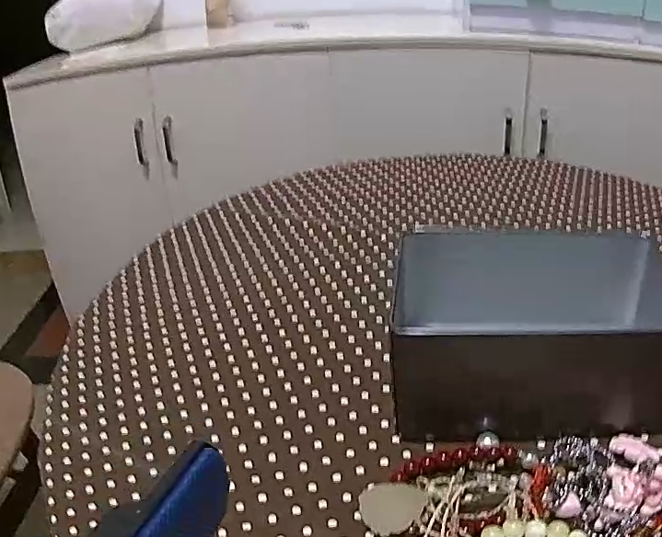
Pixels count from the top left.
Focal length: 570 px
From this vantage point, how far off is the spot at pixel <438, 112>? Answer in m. I'd estimate 1.037 meters.
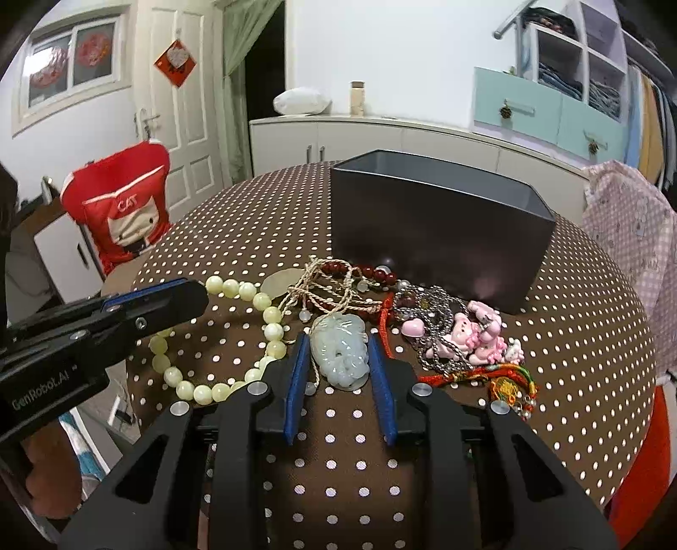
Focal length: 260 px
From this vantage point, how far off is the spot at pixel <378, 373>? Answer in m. I'd estimate 0.091 meters.
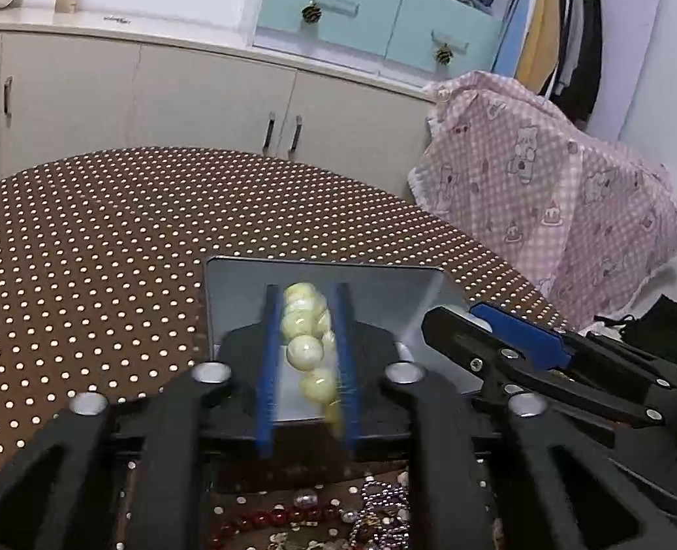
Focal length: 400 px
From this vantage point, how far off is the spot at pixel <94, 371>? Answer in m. I'd estimate 0.181 meters.
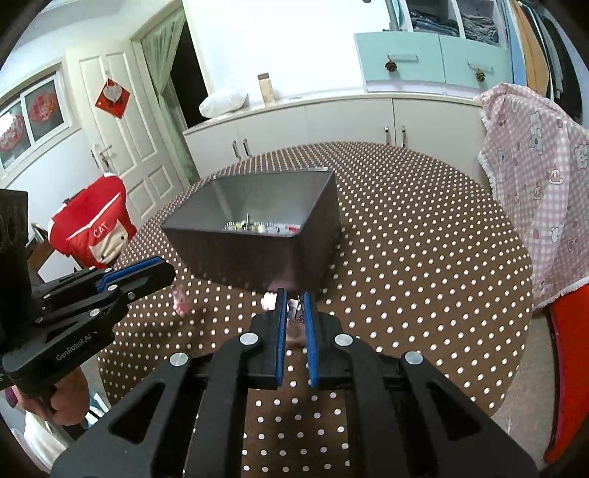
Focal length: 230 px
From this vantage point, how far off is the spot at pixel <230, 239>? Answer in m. I'd estimate 0.150 meters.
